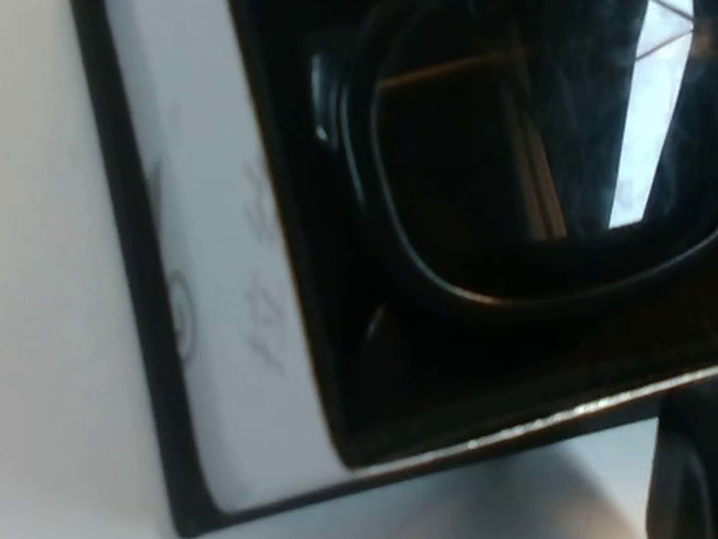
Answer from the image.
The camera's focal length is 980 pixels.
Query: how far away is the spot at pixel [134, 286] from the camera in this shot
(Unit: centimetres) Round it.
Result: 14 centimetres.
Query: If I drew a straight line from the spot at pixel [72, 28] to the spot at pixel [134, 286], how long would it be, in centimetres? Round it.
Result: 4 centimetres.
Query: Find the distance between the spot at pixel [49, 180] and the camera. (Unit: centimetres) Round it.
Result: 14 centimetres.
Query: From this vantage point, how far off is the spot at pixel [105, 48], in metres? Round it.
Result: 0.15 metres.
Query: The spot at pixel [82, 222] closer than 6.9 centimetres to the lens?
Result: No.
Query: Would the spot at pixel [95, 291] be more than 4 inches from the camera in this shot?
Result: Yes.
